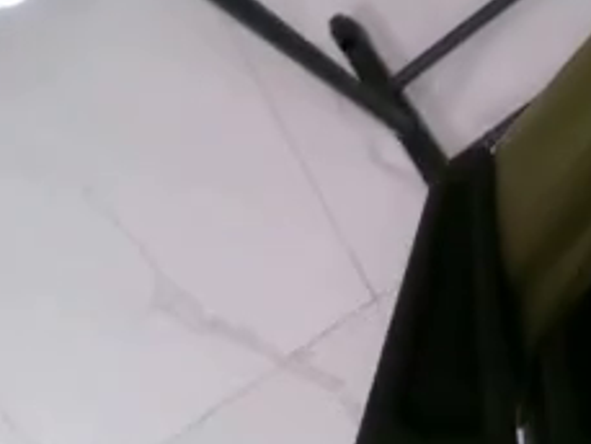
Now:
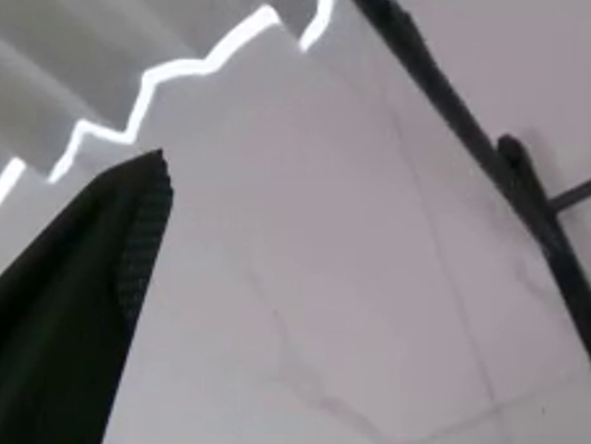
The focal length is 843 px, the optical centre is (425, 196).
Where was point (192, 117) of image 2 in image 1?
[12, 52]
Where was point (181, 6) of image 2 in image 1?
out of view
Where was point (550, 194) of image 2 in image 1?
[393, 70]
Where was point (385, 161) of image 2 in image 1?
[222, 64]
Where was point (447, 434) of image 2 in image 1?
[334, 331]
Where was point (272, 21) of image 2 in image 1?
out of view
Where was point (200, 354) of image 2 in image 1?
[73, 301]
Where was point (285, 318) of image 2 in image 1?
[151, 247]
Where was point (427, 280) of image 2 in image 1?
[286, 180]
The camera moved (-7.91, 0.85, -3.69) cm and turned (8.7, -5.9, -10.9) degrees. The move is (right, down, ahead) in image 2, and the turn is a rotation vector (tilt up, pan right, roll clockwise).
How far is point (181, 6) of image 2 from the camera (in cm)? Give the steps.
Same point in image 1: out of view, so can't triangulate
Depth: about 136.9 cm
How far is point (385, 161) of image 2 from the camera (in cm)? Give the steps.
Same point in image 1: (222, 64)
Lens distortion: small
With the camera's turn undone = (222, 64) rotated by (-8.7, 5.9, 10.9) degrees = (329, 167)
Shift in x = 329 - 385 = -56 px
Pixels from centre = 329 - 425 = -96 px
Depth = (focal length * move right - pixels from centre * move ahead) / shift = (843 * (-7.91) - (-96) * (-3.69)) / (-56) = (-6668.13 - 354.24) / (-56) = -7022.37 / (-56) = 125.4 cm
